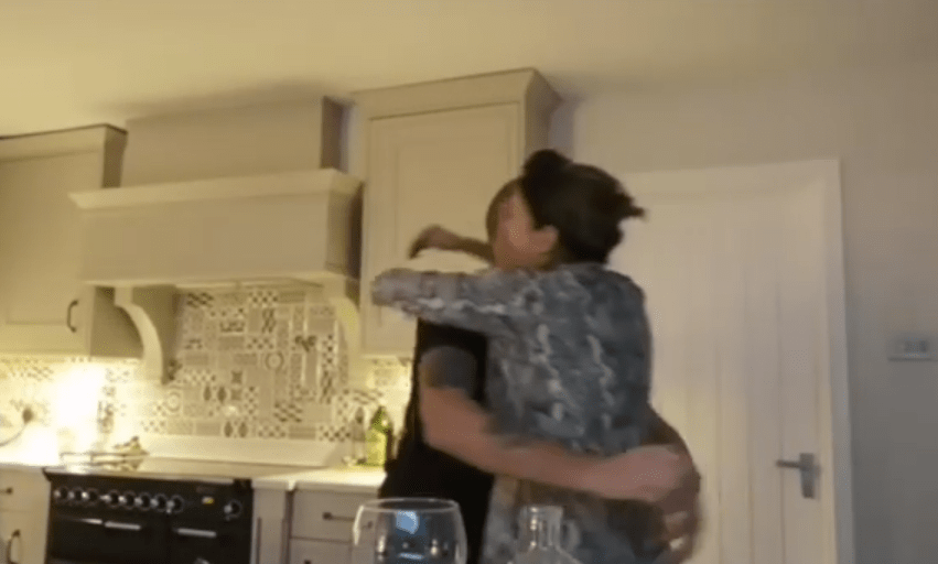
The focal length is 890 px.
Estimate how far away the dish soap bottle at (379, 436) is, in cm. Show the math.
Opposite edges: (381, 406), (377, 466)
Real span ~ 22.4 cm
Apparent span = sqrt((381 - 377)**2 + (466 - 406)**2) = 60 px
Depth = focal length * real span / apparent span = 890 * 22.4 / 60 = 332.3 cm
